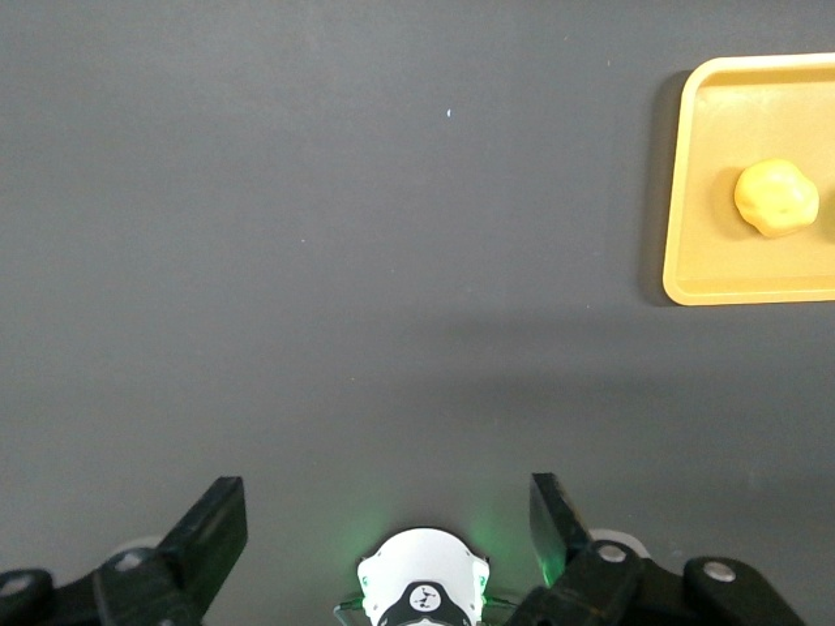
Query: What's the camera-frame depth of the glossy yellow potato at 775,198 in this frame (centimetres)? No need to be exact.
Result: 53 cm.
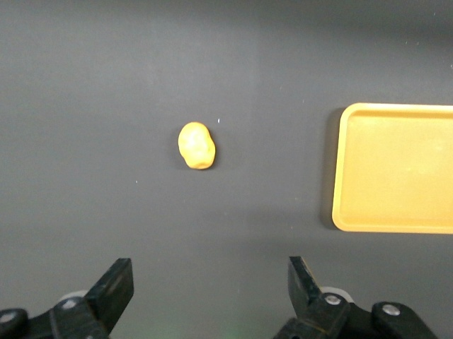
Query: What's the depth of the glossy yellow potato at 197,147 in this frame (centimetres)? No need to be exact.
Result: 52 cm.
